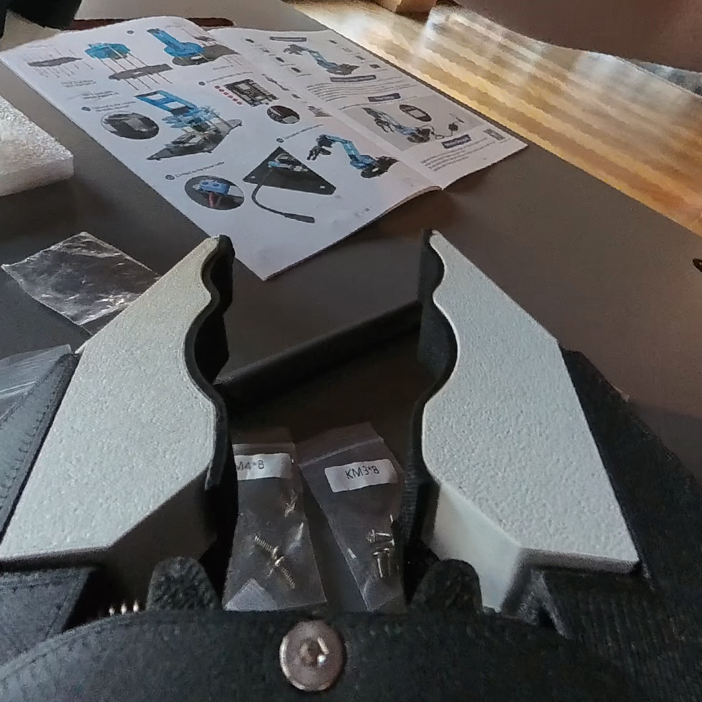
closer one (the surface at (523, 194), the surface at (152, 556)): The surface at (152, 556)
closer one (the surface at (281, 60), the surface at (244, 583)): The surface at (244, 583)
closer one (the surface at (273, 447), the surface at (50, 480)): The surface at (50, 480)
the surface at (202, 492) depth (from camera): 2.8 inches
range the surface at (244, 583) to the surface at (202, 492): 4.5 inches
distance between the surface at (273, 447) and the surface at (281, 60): 16.5 inches
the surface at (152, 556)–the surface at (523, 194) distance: 18.3 inches
